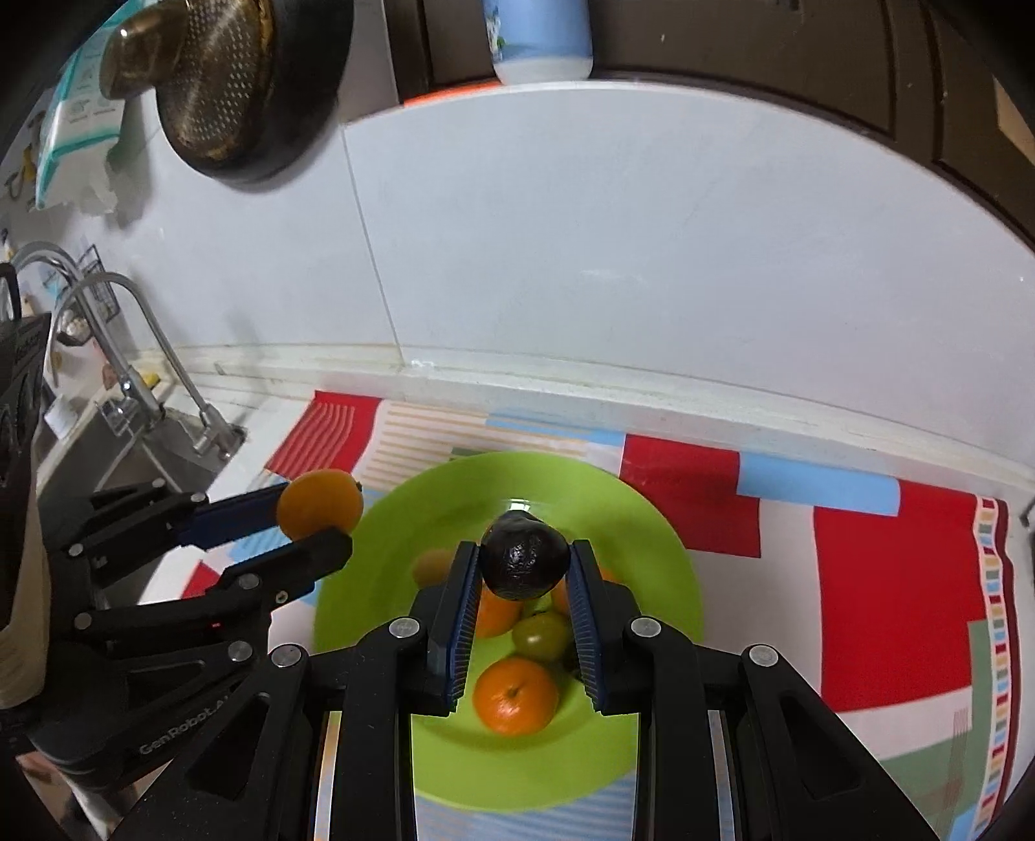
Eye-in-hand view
- With fingers that open to 4 cm, is the dark round fruit at <522, 559> too wide for the gripper to close around it? True or false?
- False.
- With respect to the green plate at <465, 766>, what is the relative position of the dark round fruit at <522, 559> along the camera's left/right, up/down and forward/back axes? I need it in cm.
- Right: 2.8 cm, then up: 12.5 cm, then back: 4.3 cm.
